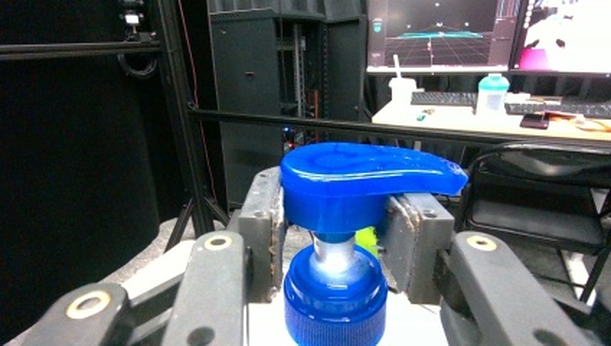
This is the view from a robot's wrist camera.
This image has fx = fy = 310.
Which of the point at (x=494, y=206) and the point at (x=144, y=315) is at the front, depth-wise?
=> The point at (x=144, y=315)
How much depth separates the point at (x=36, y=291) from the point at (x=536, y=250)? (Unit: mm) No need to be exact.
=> ~452 mm
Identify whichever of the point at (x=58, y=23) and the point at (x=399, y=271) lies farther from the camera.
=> The point at (x=58, y=23)
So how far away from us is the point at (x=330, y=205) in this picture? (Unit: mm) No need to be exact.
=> ~84 mm
